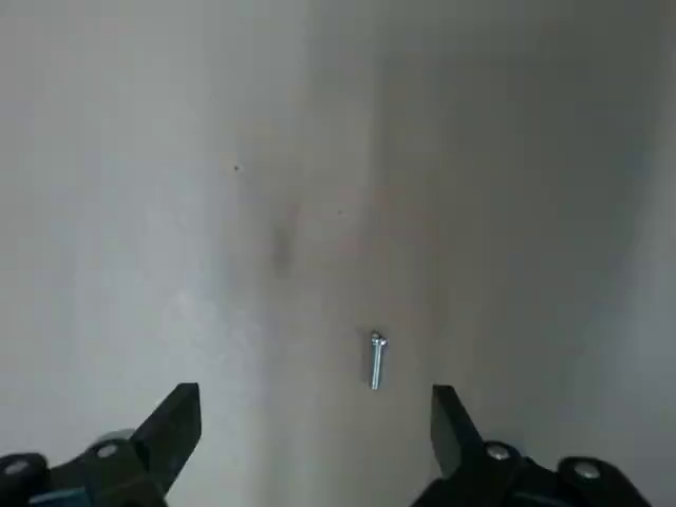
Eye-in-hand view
Is the long screw at (377, 358) still farther away than 4 centimetres along the line the tool tip is pointing?
Answer: yes
Tell me if the tool tip is pointed at the long screw at (377, 358) with no more than 5 centimetres of miss.
Answer: yes
